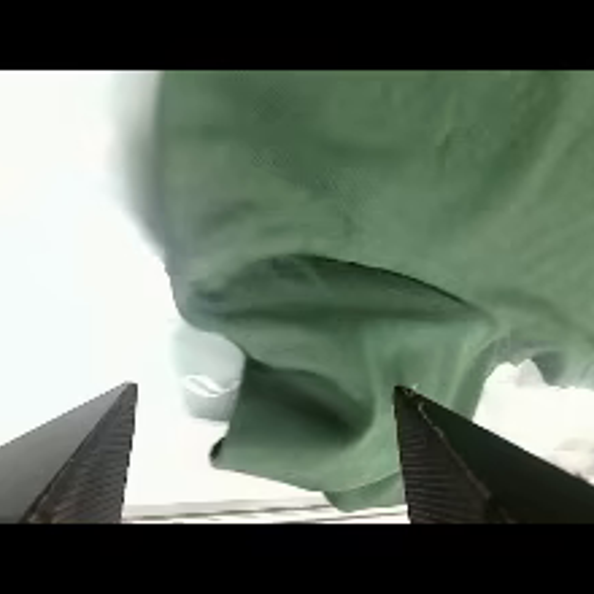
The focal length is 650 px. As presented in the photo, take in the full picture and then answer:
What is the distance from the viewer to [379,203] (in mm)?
199

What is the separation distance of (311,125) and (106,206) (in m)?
0.056

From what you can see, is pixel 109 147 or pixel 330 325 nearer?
pixel 109 147

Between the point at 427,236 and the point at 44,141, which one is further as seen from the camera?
the point at 427,236

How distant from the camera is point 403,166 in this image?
0.642 ft

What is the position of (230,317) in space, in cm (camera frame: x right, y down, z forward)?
(-2.1, 0.6, 20.2)

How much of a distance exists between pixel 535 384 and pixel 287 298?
0.231 metres

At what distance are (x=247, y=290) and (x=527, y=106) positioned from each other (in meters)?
0.104

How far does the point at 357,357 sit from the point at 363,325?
0.043 feet

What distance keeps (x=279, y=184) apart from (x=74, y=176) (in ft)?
0.173

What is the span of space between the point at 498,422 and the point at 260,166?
0.948 feet

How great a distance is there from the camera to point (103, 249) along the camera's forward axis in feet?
0.556

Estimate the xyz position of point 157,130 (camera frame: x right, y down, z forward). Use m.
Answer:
(-0.032, -0.038, 0.149)

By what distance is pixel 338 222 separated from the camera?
0.637 feet

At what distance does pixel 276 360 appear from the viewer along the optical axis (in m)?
0.221

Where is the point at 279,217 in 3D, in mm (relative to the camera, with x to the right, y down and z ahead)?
(-5, -22, 181)

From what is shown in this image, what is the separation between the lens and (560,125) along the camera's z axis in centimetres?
21.7

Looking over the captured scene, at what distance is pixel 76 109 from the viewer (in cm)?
13.9

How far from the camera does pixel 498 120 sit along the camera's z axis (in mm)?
202

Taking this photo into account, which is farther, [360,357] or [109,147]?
[360,357]

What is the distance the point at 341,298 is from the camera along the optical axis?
21.7cm
